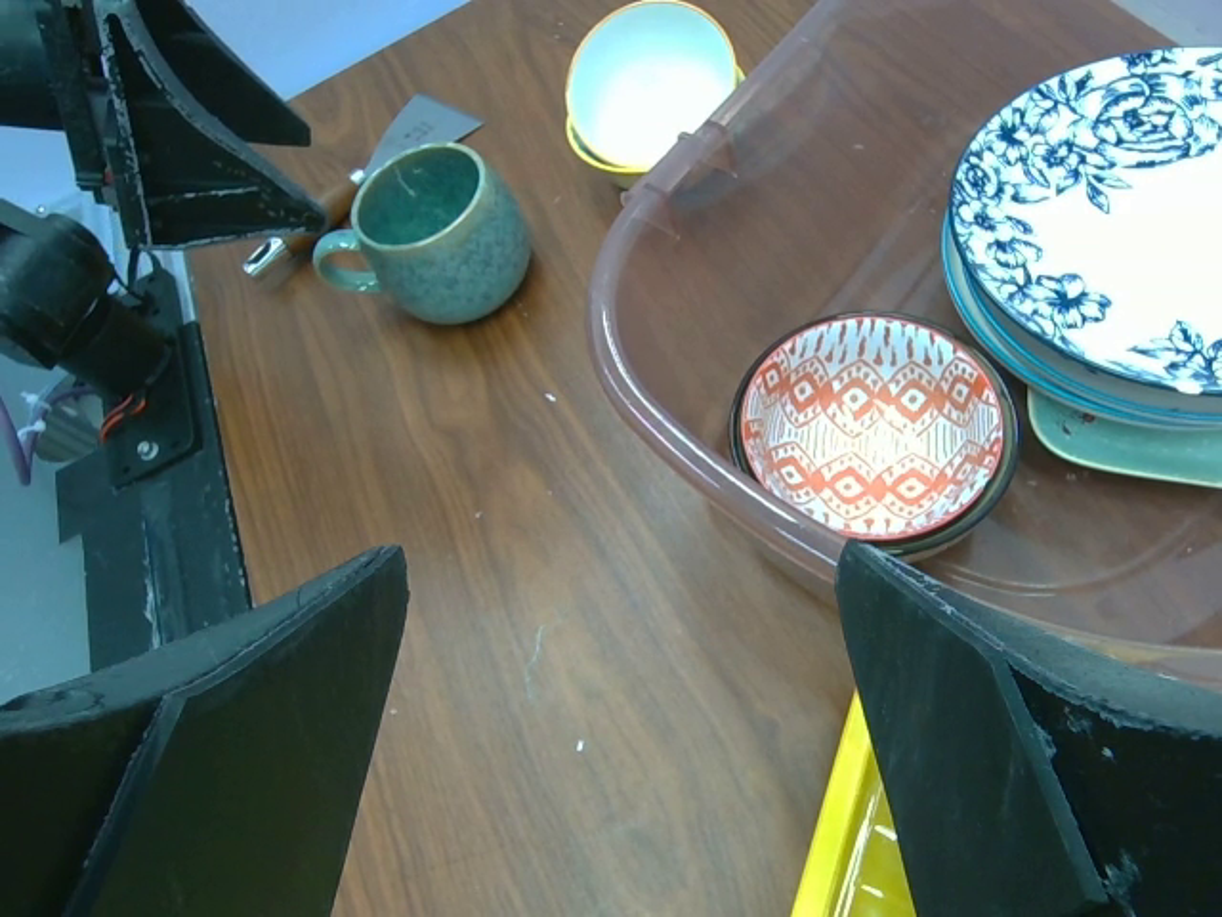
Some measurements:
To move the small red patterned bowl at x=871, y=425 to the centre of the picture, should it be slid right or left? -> Left
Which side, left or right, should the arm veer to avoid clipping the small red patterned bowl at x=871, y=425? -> Left
